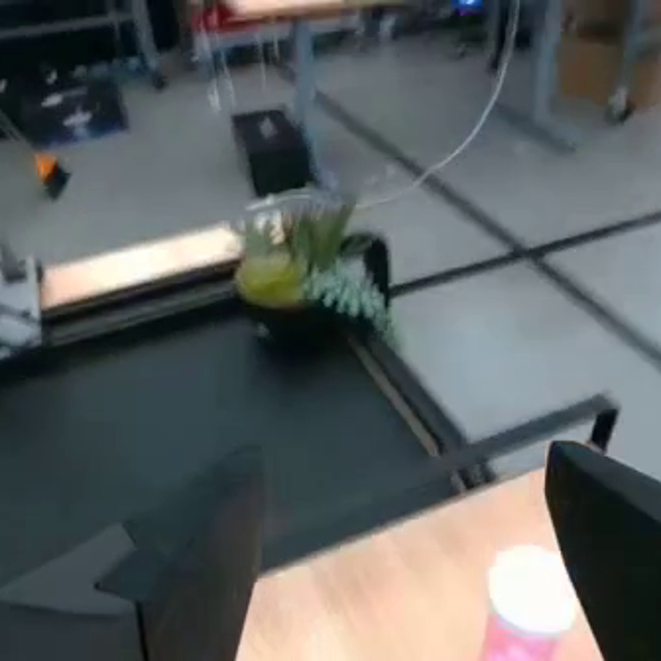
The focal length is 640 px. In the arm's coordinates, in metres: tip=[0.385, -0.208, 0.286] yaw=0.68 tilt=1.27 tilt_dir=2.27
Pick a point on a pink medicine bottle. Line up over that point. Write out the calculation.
Pink medicine bottle: at (522, 626)
Spot straight below the gripper: below the image
Error right in the image ≈ 0.035 m
Error up in the image ≈ 0.019 m
Image right, in the arm's axes = (cos(yaw), sin(yaw)) = (cos(0.68), sin(0.68)) = (0.778, 0.629)
Image up, in the arm's axes = (-sin(yaw), cos(yaw)) = (-0.629, 0.778)
Move = error right × image right + error up × image up = 0.035 × (0.778, 0.629) + 0.019 × (-0.629, 0.778) = (0.015, 0.037) m
Goal = tip + move = (0.385, -0.208) + (0.015, 0.037) = (0.400, -0.171) m
Length of the move = √(0.015² + 0.037²) = 0.040 m
Lined up before moving (within 0.02 m)? 0.040 ≥ 0.02, so no
